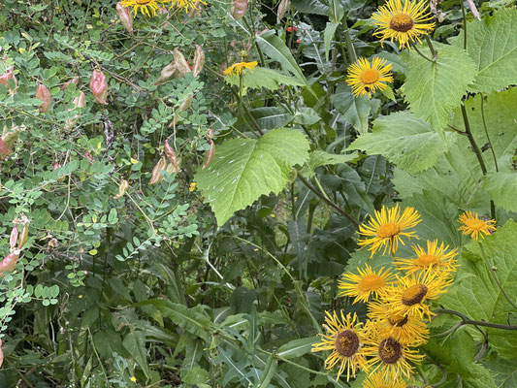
what is distance between the yellow daisy-like flower @ [342, 343] and the pink seed pod @ [99, 86]
In meters, please. Tell me briefly.
Somewhere around 0.49 m.
Check whether the distance from the camera to the yellow flower cluster @ [392, 300] exceeds 0.46 m.
yes
Estimate the distance between the camera and the yellow daisy-like flower @ [342, 343]. In meters, please. Tell me briefly.
Around 1.10 m.
